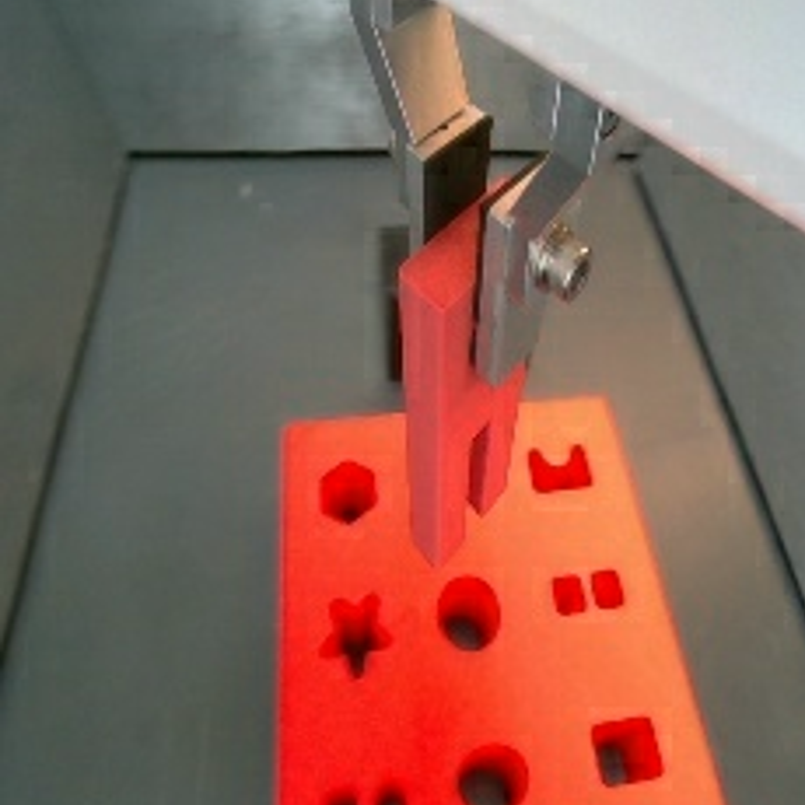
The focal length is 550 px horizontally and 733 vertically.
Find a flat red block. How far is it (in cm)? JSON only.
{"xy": [530, 733], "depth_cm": 29.2}
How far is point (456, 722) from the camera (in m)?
0.29
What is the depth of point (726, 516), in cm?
42.2
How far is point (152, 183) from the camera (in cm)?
53.9
